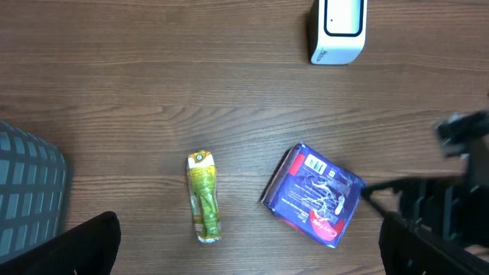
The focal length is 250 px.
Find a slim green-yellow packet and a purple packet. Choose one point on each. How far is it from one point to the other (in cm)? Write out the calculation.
Slim green-yellow packet: at (201, 166), depth ≈ 37.8 cm
Purple packet: at (311, 195), depth ≈ 38.7 cm
Offset across the image ≈ 17.6 cm
Depth offset = 38.7 − 37.8 = 0.9 cm
Total distance = √(offset across the image² + depth offset²) = √(17.6² + 0.9²) = 17.6 cm
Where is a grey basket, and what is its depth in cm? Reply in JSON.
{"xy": [36, 172], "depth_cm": 31.2}
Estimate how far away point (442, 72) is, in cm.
51.9
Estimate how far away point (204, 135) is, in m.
0.44
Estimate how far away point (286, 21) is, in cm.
50.5
